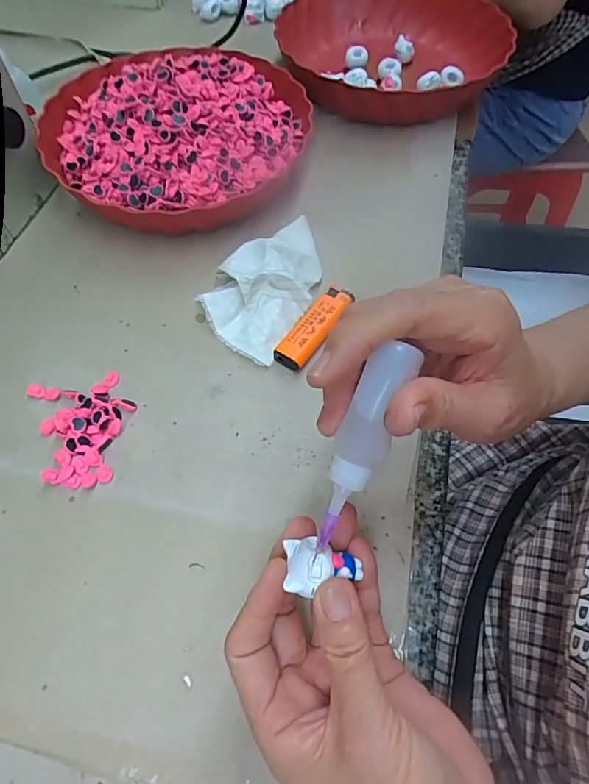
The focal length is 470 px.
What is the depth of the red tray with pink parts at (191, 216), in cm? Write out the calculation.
Edge pixels: (36, 136), (310, 136)
Real size ≈ 25.3 cm
Size in pixels = 310 - 36 = 274 px
Distance = focal length * real size / size in pixels = 470 * 25.3 / 274 = 43.4 cm
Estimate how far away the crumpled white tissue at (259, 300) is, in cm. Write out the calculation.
Edge pixels: (306, 218), (224, 344)
Real size ≈ 11.9 cm
Size in pixels = sqrt((306 - 224)^2 + (344 - 218)^2) = 150 px
Distance = focal length * real size / size in pixels = 470 * 11.9 / 150 = 37.3 cm
